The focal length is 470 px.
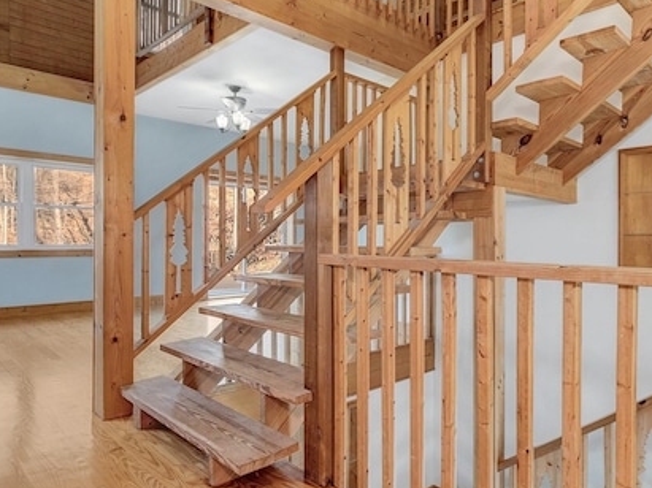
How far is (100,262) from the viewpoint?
2331 mm

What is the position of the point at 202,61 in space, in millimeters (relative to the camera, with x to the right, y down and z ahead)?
(-1124, -1671, 4374)

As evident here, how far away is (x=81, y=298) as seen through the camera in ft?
18.5

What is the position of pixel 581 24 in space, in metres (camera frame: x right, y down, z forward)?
(1.83, -1.57, 3.35)

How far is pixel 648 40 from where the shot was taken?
7.61 feet

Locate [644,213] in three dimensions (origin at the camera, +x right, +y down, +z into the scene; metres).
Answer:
(2.39, -0.23, 3.45)

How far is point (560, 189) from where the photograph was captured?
140 inches

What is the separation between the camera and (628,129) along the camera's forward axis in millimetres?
3403

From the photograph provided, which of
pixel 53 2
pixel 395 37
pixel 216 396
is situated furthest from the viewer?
pixel 53 2

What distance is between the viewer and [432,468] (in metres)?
4.59

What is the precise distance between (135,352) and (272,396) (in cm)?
103

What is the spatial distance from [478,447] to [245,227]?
231 cm

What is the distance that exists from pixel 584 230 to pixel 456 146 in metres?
1.67

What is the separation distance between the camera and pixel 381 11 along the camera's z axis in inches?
150

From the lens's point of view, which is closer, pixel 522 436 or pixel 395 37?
pixel 522 436

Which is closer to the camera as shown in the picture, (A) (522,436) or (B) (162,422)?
(A) (522,436)

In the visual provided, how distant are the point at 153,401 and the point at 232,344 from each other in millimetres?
710

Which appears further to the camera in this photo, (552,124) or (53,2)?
(53,2)

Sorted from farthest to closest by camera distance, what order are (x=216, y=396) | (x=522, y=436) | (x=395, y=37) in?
1. (x=395, y=37)
2. (x=216, y=396)
3. (x=522, y=436)

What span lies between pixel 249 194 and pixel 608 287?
614 centimetres

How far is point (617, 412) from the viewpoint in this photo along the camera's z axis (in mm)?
1102

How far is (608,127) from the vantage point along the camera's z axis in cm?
337

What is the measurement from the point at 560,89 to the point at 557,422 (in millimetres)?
2661
